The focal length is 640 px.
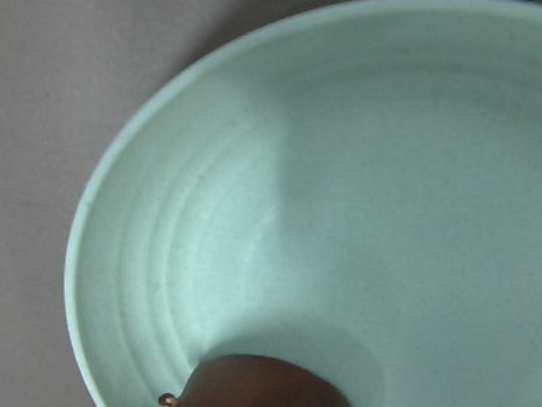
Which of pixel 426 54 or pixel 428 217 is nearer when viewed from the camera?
pixel 426 54

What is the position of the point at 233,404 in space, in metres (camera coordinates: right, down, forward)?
(-0.011, 0.060, 0.189)

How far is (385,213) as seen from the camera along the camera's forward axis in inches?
6.95

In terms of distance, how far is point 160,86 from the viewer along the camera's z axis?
17.5cm

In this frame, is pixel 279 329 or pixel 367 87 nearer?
pixel 367 87

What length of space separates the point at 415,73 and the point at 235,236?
0.071 metres

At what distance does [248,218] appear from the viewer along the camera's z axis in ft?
0.609

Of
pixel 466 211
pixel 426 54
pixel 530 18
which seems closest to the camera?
pixel 530 18

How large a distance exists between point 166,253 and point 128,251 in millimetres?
11

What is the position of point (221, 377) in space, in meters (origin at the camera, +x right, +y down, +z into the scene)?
(-0.015, 0.054, 0.198)

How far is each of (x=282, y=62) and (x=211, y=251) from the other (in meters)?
0.068

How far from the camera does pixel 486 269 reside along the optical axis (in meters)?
0.178

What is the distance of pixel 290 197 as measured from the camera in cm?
18.0

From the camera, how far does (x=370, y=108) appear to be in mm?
162

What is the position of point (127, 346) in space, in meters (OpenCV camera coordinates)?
(-0.045, 0.046, 0.204)

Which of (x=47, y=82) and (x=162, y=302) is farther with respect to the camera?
(x=162, y=302)

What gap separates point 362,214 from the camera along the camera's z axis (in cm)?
17.8

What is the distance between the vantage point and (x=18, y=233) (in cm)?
20.9

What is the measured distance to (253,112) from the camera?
165mm

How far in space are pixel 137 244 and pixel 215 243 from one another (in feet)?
0.075

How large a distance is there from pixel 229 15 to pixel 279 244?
66 millimetres

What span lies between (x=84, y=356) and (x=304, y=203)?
8.0cm

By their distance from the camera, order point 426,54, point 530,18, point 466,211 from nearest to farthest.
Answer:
point 530,18
point 426,54
point 466,211
